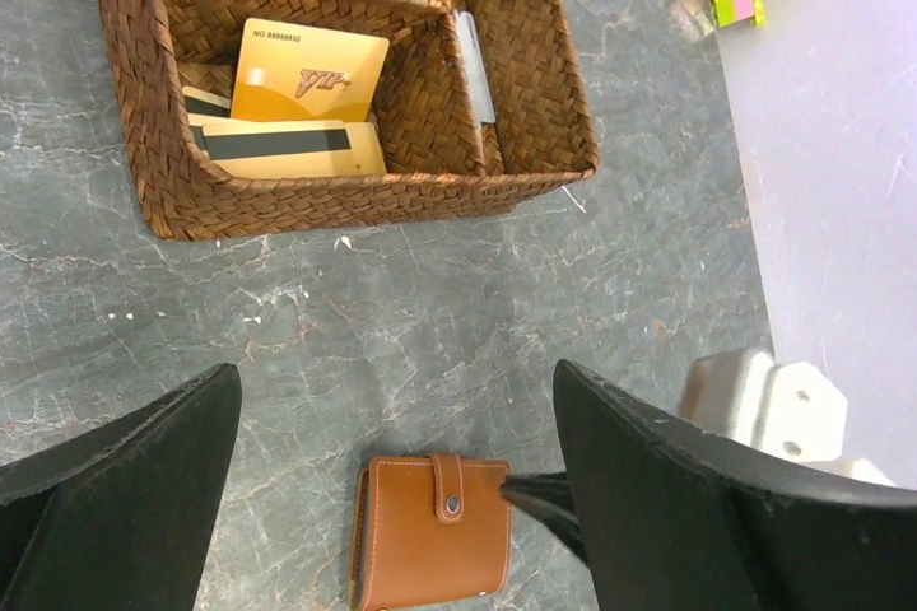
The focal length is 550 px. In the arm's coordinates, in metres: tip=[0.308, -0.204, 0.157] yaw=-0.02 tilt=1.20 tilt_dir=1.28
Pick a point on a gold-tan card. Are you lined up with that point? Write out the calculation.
Gold-tan card: at (308, 69)
Spot straight below the gripper: (223, 402)
Gap right in the image ~ 0.021 m
Gap up in the image ~ 0.172 m
Image right, in the arm's axes = (cos(yaw), sin(yaw)) = (cos(-0.02), sin(-0.02)) = (1.000, -0.020)
Image up, in the arm's axes = (-sin(yaw), cos(yaw)) = (0.020, 1.000)
Move = gap right * image right + gap up * image up = 0.021 * (1.000, -0.020) + 0.172 * (0.020, 1.000) = (0.024, 0.172) m
New position = tip + move = (0.308, -0.204) + (0.024, 0.172) = (0.332, -0.032) m
Distance to move = sqrt(0.024**2 + 0.172**2) = 0.174 m
Lined up (within 0.02 m)? 0.174 >= 0.02, so no
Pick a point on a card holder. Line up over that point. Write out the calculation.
Card holder: at (432, 509)
Spot straight below the gripper: (223, 402)
Gap right in the image ~ 0.115 m
Gap up in the image ~ -0.056 m
Image right, in the arm's axes = (cos(yaw), sin(yaw)) = (cos(-0.02), sin(-0.02)) = (1.000, -0.020)
Image up, in the arm's axes = (-sin(yaw), cos(yaw)) = (0.020, 1.000)
Move = gap right * image right + gap up * image up = 0.115 * (1.000, -0.020) + (-0.056) * (0.020, 1.000) = (0.114, -0.058) m
New position = tip + move = (0.308, -0.204) + (0.114, -0.058) = (0.422, -0.262) m
Distance to move = sqrt(0.114**2 + (-0.058)**2) = 0.128 m
Lined up before the move (within 0.02 m)? 0.128 >= 0.02, so no
